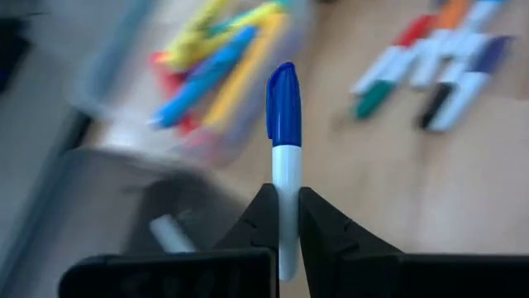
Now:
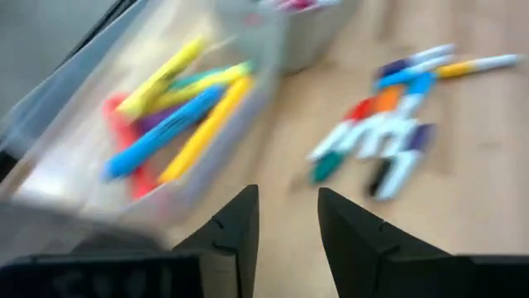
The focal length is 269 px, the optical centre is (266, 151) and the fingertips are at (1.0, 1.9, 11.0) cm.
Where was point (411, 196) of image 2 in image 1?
[472, 126]
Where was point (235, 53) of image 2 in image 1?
out of view
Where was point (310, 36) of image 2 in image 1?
out of view
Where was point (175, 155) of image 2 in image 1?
[215, 102]
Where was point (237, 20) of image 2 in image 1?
out of view
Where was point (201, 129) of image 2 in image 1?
[239, 73]
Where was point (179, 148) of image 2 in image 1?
[219, 95]
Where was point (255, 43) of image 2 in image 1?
out of view
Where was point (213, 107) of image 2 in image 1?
[250, 48]
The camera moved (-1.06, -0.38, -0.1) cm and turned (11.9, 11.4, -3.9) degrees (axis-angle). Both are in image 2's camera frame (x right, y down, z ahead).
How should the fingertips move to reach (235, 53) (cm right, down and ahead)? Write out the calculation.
In image 1: out of view, so can't triangulate
Depth ≈ 31.0 cm
Right of the camera = (x − centre x) × depth / focal length = (235 − 266) × 31.0 / 269 = -3.6 cm
Down from the camera = (y − centre y) × depth / focal length = (53 − 151) × 31.0 / 269 = -11.3 cm
From the fingertips = (right, down, depth) − fingertips = (-3.6, -11.3, 31.0) − (1.0, 1.9, 11.0) = (-4.6, -13.2, 20.0) cm
Between the fingers? no
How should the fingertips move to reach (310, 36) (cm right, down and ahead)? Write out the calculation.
In image 1: out of view, so can't triangulate
Depth ≈ 25.6 cm
Right of the camera = (x − centre x) × depth / focal length = (310 − 266) × 25.6 / 269 = 4.2 cm
Down from the camera = (y − centre y) × depth / focal length = (36 − 151) × 25.6 / 269 = -10.9 cm
From the fingertips = (right, down, depth) − fingertips = (4.2, -10.9, 25.6) − (1.0, 1.9, 11.0) = (3.2, -12.8, 14.6) cm
Between the fingers? no
